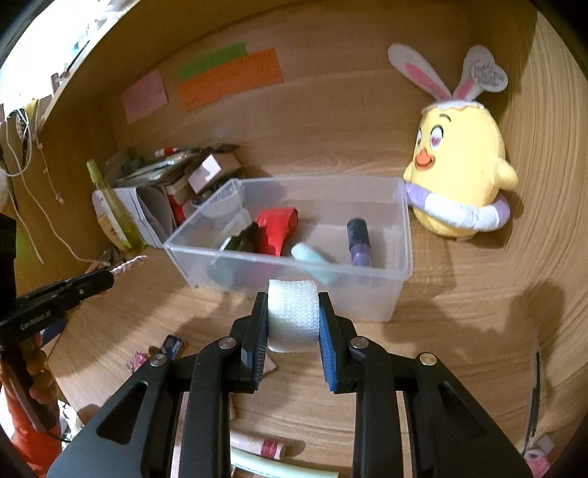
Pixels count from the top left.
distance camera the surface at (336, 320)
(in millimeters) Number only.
89

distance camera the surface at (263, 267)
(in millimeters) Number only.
198

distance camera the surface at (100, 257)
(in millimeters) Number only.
409

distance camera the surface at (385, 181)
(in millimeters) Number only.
262

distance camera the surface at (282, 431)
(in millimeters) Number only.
138

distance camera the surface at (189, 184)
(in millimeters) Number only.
386

